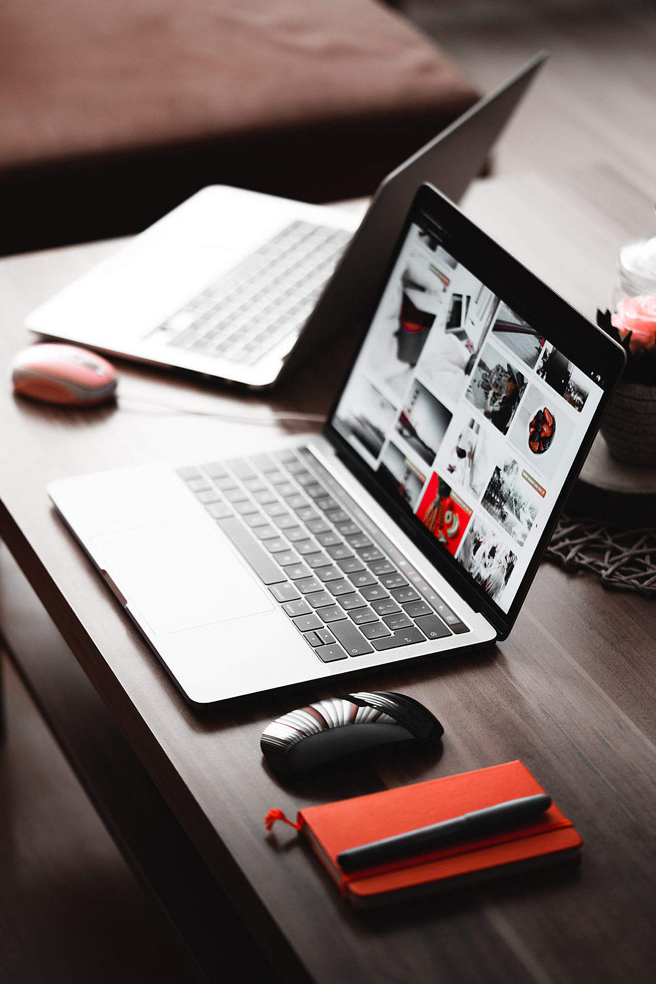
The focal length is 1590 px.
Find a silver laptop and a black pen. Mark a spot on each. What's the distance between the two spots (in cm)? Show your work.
Silver laptop: pixel (368, 488), depth ≈ 122.3 cm
Black pen: pixel (446, 833), depth ≈ 94.9 cm
Difference across the image ≈ 20.9 cm
Depth difference = 122.3 - 94.9 = 27.4 cm
Distance = √(difference across the image² + depth difference²) = √(20.9² + 27.4²) = 34.5 cm
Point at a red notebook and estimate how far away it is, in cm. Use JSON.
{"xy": [426, 812], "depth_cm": 97.1}
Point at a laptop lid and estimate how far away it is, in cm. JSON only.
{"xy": [471, 406], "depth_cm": 114.2}
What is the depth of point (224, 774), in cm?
99.5
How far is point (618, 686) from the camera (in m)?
1.079
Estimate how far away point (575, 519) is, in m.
1.211
